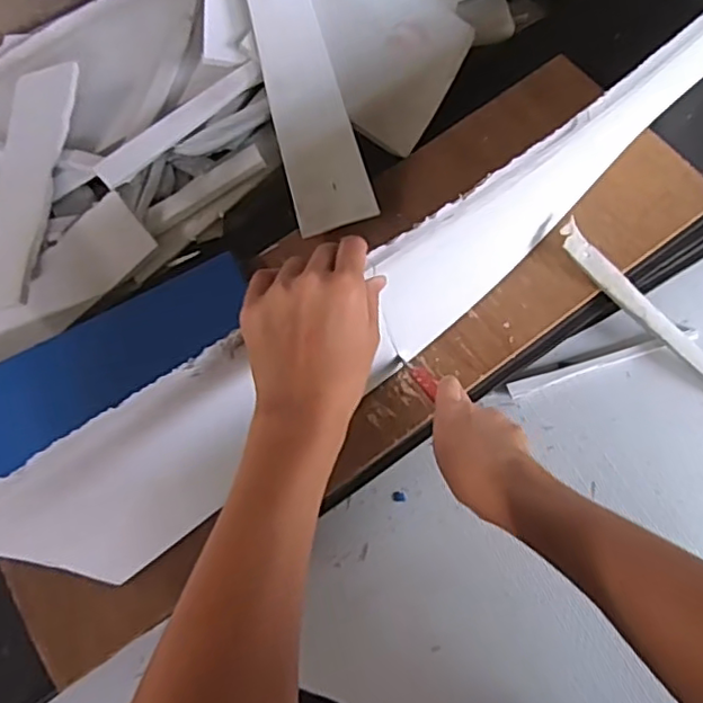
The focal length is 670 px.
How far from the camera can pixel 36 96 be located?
2.348 feet

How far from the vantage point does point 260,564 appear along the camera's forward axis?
297mm

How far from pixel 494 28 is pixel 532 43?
46mm

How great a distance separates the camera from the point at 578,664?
57.9 cm

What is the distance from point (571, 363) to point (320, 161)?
1.025 feet

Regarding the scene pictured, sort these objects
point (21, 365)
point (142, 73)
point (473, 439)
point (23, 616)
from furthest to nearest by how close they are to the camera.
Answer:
point (142, 73) > point (21, 365) > point (23, 616) > point (473, 439)

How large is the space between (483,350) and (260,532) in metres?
0.33

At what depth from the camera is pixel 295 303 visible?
36.5cm

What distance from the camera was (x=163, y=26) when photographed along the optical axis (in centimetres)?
78.3

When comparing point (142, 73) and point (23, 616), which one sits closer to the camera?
point (23, 616)

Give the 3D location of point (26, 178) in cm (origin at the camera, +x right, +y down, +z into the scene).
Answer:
(-32.3, -17.6, 68.5)

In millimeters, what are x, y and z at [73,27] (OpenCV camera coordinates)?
(-339, -401, 825)

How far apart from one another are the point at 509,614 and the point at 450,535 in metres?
0.08

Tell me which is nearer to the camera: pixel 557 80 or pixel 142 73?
pixel 557 80

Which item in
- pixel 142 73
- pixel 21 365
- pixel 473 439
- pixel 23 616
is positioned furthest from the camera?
pixel 142 73

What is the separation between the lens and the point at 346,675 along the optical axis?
0.61 m

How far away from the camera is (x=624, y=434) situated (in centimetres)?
61.7

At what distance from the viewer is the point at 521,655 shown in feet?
1.95

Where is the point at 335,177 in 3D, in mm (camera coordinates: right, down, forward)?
(-14, -169, 637)

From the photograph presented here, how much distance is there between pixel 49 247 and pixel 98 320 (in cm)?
9.7

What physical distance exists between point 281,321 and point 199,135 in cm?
38.0

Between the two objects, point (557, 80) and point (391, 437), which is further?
point (557, 80)

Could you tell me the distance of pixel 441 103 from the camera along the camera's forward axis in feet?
2.17
